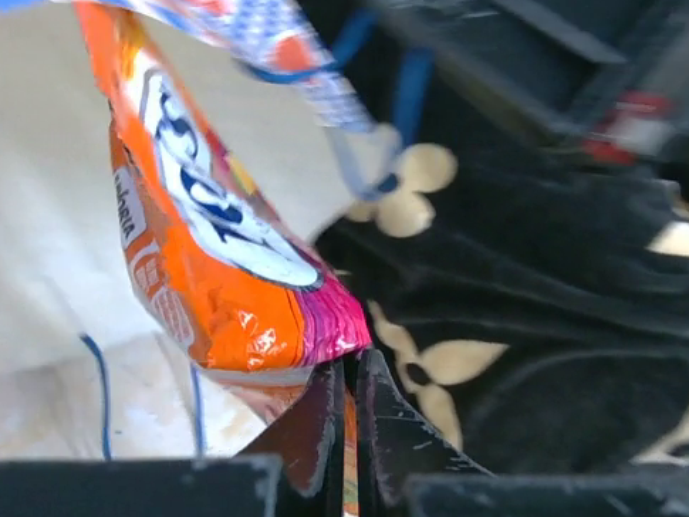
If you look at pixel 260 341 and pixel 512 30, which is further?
pixel 512 30

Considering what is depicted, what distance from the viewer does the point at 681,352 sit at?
413 mm

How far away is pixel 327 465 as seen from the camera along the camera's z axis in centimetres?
7.5

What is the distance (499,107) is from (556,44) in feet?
0.074

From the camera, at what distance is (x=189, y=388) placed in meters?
0.381

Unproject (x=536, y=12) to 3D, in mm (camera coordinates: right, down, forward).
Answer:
(56, -71, 163)

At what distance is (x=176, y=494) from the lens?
0.106ft

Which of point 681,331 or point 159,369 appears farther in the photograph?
point 681,331

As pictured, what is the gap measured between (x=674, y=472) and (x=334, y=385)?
0.086 meters

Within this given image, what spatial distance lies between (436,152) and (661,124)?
31.3cm

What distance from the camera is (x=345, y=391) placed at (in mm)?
113

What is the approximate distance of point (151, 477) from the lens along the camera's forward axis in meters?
0.033

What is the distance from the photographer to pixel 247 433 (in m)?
0.399

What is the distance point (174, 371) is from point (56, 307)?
0.291 feet

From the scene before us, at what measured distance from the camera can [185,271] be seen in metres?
0.123

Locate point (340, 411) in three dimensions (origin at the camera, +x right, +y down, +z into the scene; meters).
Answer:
(-0.001, 0.028, 0.101)

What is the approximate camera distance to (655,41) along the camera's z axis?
0.481 feet

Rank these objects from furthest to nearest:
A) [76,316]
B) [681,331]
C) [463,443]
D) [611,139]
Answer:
1. [463,443]
2. [681,331]
3. [76,316]
4. [611,139]

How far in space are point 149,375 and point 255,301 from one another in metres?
0.271

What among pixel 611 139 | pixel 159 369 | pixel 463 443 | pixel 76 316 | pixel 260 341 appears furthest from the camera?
pixel 463 443

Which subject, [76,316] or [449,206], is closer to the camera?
[76,316]

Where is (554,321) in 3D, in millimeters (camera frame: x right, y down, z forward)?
(165, 50, 430)

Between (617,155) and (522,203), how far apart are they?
0.296m
